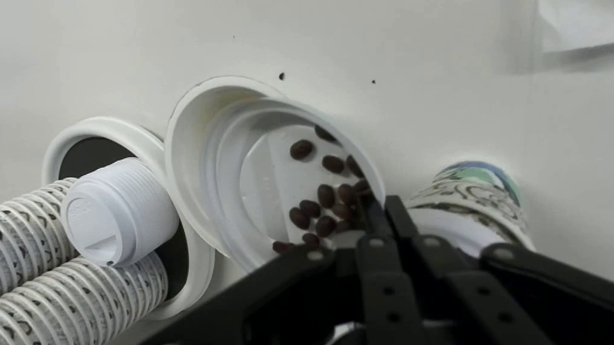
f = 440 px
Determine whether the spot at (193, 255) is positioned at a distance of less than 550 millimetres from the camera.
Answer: yes
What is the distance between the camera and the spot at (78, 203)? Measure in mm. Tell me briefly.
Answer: The spot at (78, 203) sits 380 millimetres from the camera.
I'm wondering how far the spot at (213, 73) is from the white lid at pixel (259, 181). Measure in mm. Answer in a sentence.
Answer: The distance separating the white lid at pixel (259, 181) and the spot at (213, 73) is roughly 111 millimetres.
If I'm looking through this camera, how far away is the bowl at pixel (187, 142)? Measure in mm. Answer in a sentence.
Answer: Along the camera's viewing axis, the bowl at pixel (187, 142) is 363 millimetres out.
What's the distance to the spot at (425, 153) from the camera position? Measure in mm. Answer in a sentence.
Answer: From the lens, the spot at (425, 153) is about 320 millimetres away.
